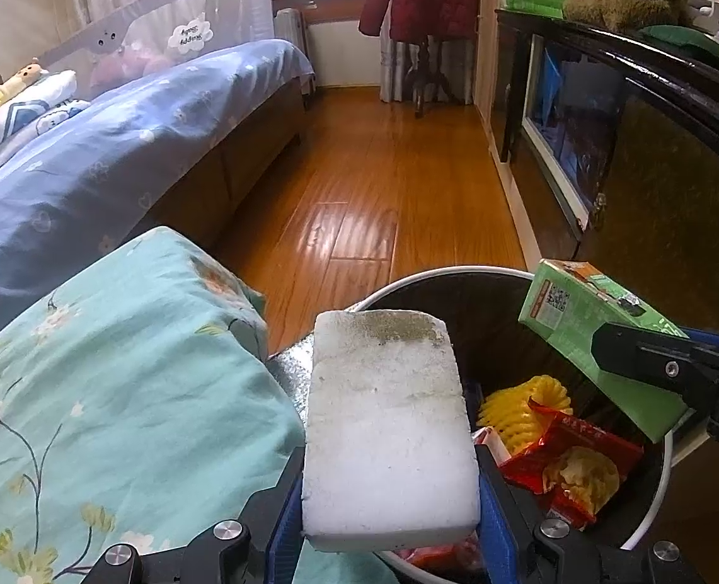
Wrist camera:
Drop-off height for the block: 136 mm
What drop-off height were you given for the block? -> The drop-off height given for the block is 136 mm.
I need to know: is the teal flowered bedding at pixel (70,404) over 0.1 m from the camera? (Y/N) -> Y
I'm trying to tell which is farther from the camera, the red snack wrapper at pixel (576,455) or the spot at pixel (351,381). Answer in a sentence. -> Given the red snack wrapper at pixel (576,455) and the spot at pixel (351,381), the farther one from the lens is the red snack wrapper at pixel (576,455).
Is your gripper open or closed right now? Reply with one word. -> Open
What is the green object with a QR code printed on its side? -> It is a green cardboard box.
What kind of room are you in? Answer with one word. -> Bedroom
